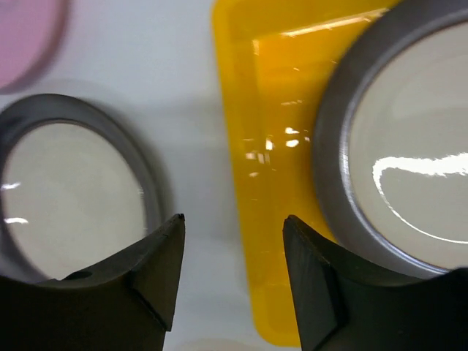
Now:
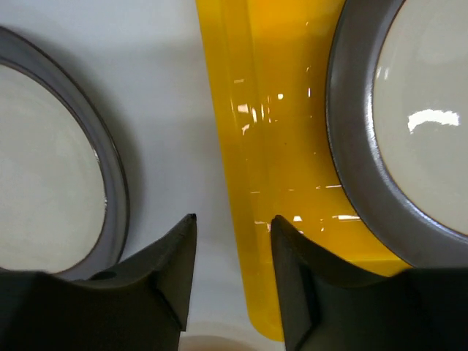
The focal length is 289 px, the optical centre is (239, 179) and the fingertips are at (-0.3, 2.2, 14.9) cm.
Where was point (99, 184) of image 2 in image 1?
[140, 215]
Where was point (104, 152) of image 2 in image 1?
[148, 190]
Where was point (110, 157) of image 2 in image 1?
[152, 194]
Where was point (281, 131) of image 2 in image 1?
[280, 165]
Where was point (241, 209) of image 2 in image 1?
[249, 231]
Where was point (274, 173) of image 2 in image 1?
[275, 202]
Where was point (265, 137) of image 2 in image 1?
[268, 167]
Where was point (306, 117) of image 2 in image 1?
[298, 154]
